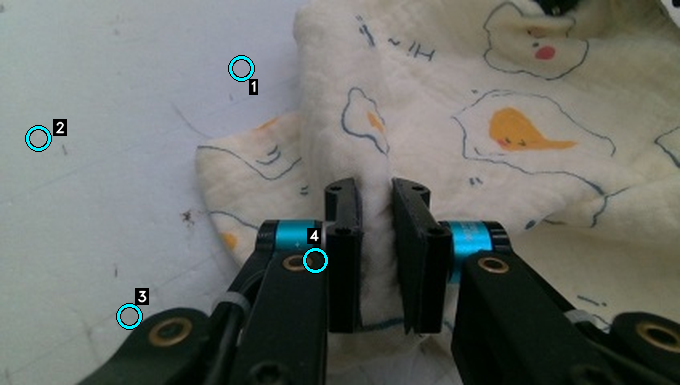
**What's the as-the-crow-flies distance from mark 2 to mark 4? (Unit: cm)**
13.3

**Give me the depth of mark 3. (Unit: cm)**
10.5

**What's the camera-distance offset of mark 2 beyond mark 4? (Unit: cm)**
6.4

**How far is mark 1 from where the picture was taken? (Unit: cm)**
16.4

